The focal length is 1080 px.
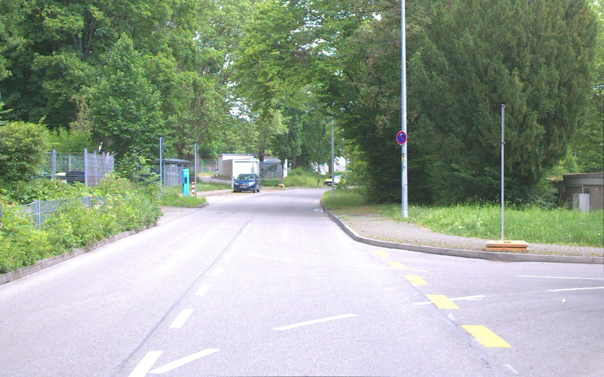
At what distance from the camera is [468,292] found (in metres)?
15.1

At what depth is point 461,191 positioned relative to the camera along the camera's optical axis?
40.6 metres

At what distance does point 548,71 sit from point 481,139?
3.21 m

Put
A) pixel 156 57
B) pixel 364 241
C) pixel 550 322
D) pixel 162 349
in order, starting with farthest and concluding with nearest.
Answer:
pixel 156 57
pixel 364 241
pixel 550 322
pixel 162 349

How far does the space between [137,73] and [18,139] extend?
1472 cm

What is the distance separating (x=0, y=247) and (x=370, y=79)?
105 feet

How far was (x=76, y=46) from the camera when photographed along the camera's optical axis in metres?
68.9

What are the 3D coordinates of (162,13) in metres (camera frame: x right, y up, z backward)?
(-9.72, 12.04, -76.35)

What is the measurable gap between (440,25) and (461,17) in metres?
3.14

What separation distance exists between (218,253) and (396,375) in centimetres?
1350

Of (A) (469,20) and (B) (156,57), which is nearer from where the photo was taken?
(A) (469,20)

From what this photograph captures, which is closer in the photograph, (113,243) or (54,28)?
(113,243)

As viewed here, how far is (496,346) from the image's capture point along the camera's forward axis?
398 inches

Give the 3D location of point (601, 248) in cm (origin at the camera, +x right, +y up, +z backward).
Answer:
(652, -137, -2328)

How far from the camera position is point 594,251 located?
22.5 metres

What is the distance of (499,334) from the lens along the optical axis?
10.9 m

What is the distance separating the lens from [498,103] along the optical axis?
113ft

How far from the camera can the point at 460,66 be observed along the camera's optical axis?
36.5 metres

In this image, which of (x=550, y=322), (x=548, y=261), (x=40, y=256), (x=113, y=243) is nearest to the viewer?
(x=550, y=322)

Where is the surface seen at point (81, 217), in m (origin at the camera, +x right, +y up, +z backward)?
(-4.23, -0.63, -20.90)

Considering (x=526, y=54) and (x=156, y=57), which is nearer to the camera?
(x=526, y=54)

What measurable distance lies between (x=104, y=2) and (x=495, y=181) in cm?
3828

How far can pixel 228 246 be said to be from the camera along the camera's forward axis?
23.6 meters
